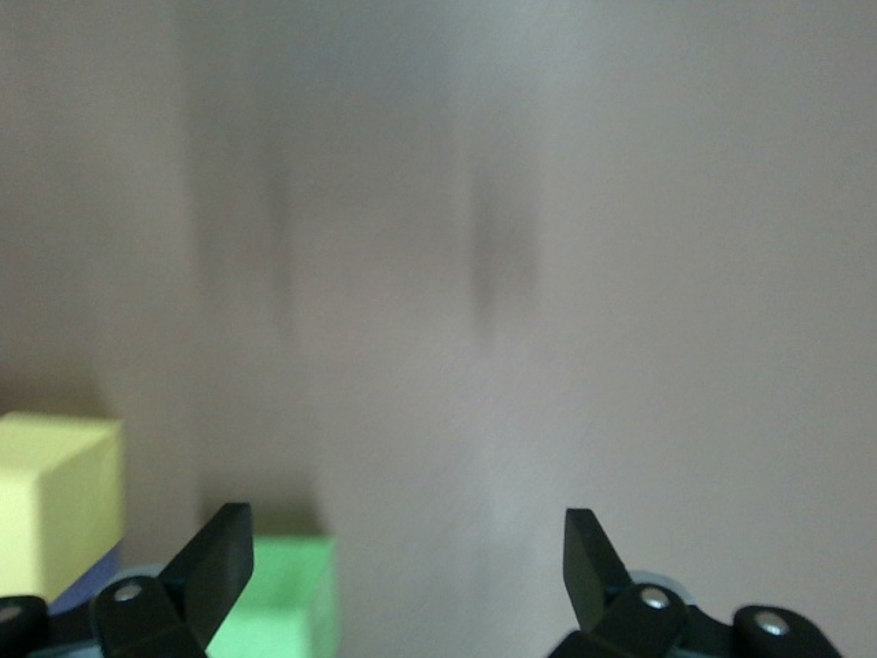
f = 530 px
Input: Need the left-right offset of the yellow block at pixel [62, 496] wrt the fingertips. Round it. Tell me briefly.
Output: Around 16 centimetres left.
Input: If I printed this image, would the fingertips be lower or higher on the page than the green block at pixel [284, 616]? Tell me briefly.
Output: In the image, the fingertips appear higher than the green block at pixel [284, 616].
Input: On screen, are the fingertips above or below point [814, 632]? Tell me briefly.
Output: The fingertips appear above point [814, 632] in the photo.
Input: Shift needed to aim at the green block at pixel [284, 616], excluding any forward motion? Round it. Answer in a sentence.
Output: Slide 6 centimetres left and 6 centimetres down.
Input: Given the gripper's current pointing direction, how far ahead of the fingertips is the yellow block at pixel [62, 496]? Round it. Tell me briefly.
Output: 7 centimetres forward.
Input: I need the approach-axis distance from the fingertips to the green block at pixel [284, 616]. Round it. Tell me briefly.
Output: About 5 centimetres.
